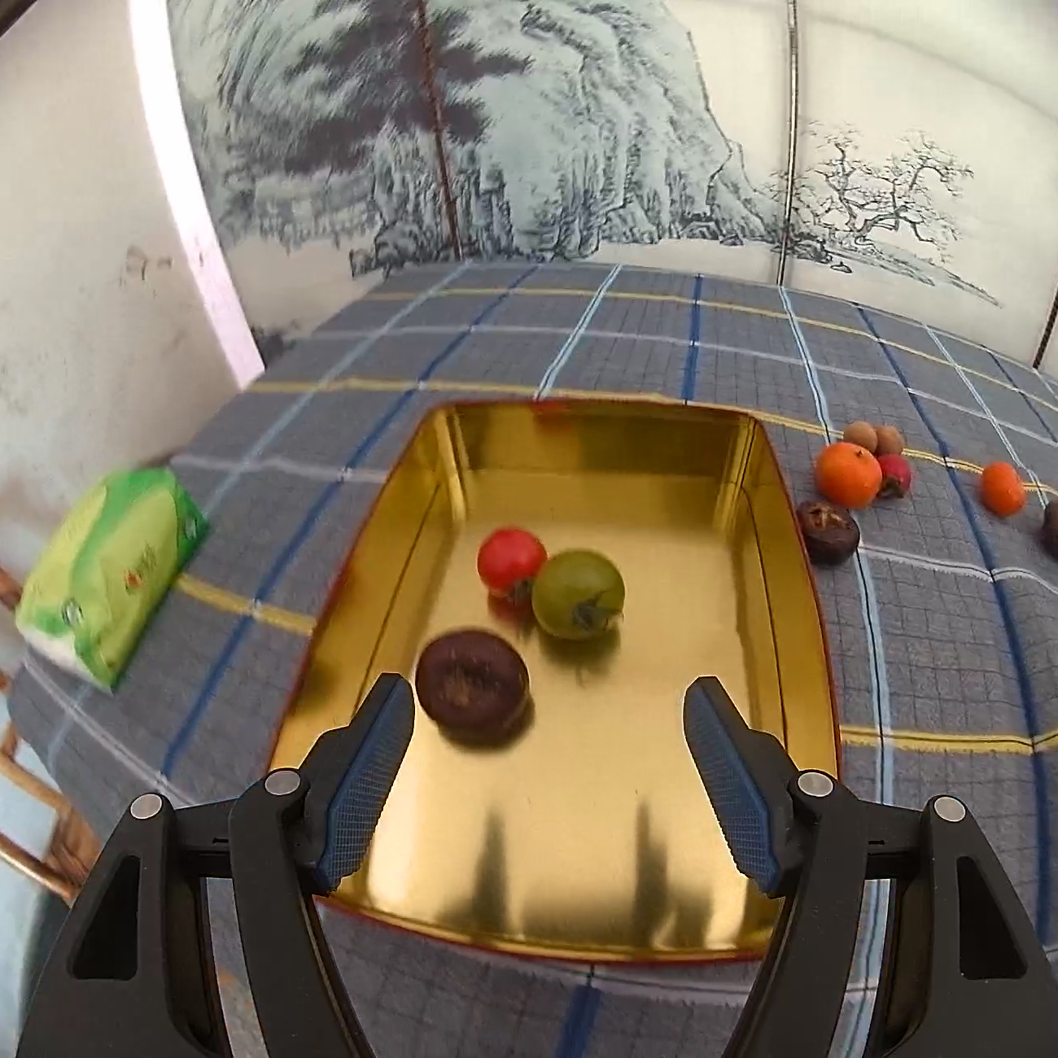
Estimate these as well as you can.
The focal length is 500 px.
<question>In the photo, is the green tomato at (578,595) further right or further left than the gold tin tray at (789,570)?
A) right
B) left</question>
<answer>B</answer>
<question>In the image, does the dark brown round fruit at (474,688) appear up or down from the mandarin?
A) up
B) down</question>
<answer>B</answer>
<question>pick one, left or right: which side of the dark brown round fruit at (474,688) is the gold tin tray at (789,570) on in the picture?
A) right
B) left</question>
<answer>A</answer>
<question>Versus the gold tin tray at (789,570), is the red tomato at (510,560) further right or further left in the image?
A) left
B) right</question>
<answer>A</answer>
